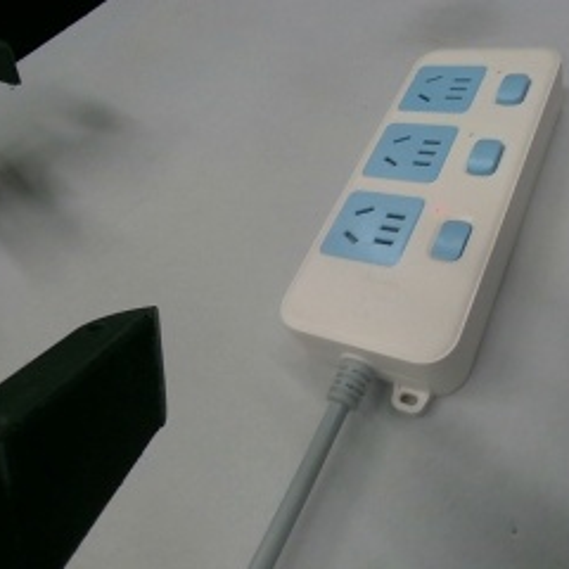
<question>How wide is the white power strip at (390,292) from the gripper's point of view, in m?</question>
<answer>About 0.074m, judging by the image.</answer>
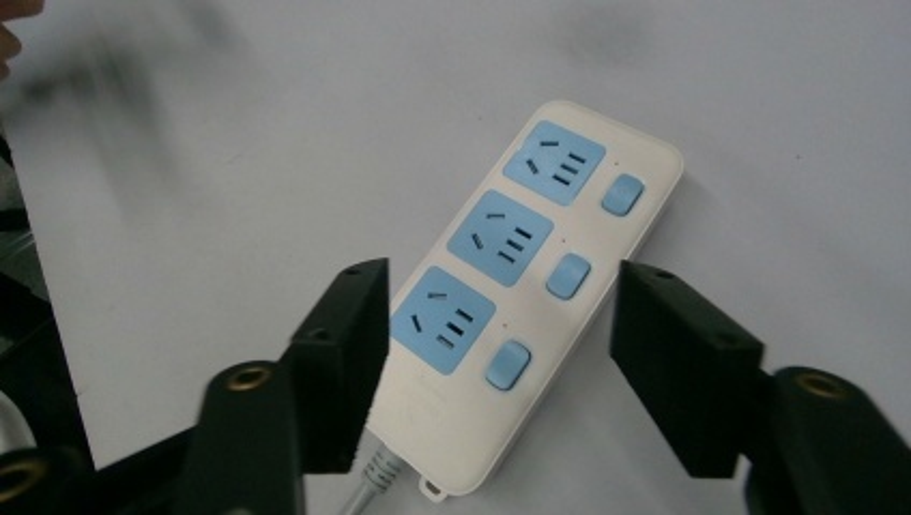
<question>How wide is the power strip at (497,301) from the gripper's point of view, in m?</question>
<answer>About 0.069m, judging by the image.</answer>
